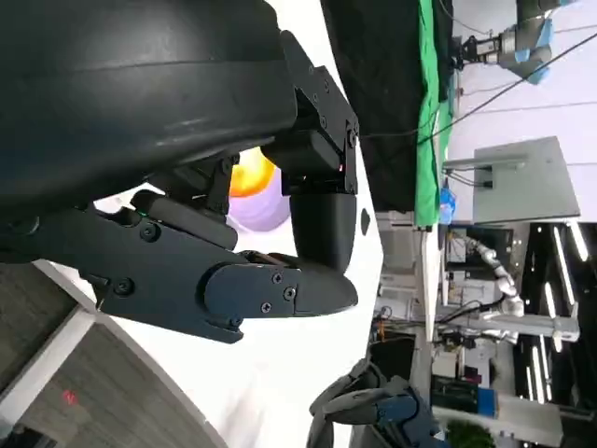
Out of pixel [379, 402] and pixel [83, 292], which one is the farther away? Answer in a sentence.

My answer is pixel [379, 402].

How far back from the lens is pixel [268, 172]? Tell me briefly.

Looks like 0.333 meters.

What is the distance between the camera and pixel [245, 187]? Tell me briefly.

0.312 meters from the camera.

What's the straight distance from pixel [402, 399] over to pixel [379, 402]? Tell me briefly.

Looks like 0.020 meters.

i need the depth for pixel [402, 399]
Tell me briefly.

Close to 0.284 meters.

